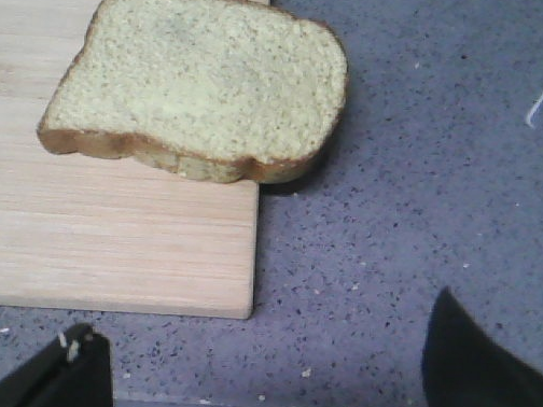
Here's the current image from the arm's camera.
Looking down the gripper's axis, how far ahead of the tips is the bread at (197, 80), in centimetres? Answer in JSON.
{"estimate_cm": 18.2}
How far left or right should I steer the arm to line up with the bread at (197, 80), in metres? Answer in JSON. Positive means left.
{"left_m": 0.033}
